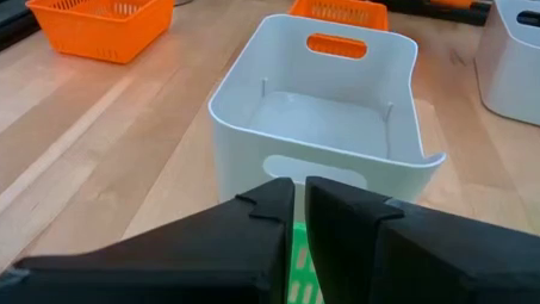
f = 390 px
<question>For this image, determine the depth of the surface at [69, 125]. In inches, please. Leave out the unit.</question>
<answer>12.9</answer>
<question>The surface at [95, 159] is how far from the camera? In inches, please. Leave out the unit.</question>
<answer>11.7</answer>
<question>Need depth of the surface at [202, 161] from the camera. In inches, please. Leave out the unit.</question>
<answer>12.2</answer>
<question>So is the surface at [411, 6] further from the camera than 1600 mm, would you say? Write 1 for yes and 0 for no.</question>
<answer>0</answer>
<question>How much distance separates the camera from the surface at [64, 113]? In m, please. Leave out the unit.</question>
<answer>0.340</answer>
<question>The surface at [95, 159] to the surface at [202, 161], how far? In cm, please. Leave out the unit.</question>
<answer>8.2</answer>
